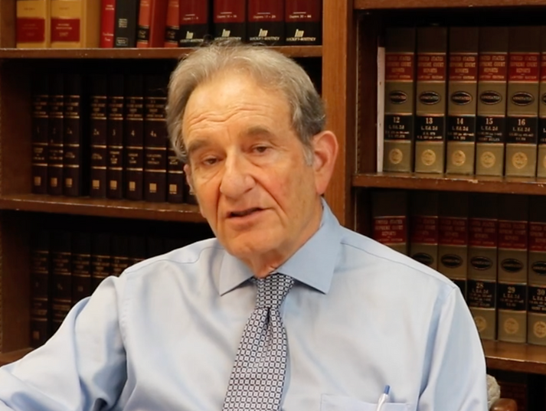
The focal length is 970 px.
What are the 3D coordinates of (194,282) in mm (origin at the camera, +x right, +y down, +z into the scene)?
(-137, 133, 1688)

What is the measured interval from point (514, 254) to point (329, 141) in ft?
2.16

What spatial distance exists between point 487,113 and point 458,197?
0.20 metres

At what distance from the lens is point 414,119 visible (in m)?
2.14

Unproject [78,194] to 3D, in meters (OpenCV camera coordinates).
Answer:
(-0.50, -0.03, 2.49)

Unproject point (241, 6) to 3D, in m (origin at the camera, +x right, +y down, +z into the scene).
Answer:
(-0.07, -0.46, 2.24)

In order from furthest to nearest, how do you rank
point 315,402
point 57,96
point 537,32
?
point 57,96
point 537,32
point 315,402

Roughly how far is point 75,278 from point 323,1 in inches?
39.7

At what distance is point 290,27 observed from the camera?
2184mm

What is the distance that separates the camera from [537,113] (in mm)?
2044

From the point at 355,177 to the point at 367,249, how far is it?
0.46 meters

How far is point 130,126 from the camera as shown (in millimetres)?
2430

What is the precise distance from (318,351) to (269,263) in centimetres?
17

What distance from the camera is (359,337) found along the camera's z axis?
1539 millimetres

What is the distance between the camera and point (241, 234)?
5.12 feet

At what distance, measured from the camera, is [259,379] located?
1.53 m

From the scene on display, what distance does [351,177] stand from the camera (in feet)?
6.89

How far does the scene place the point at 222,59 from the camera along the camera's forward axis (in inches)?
63.2

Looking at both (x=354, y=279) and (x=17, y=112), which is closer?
(x=354, y=279)

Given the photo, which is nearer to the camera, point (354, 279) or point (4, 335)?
point (354, 279)

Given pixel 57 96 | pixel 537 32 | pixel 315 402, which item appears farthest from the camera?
pixel 57 96

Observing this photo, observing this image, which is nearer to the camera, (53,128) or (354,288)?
(354,288)

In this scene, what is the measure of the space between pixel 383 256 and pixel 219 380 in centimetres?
34
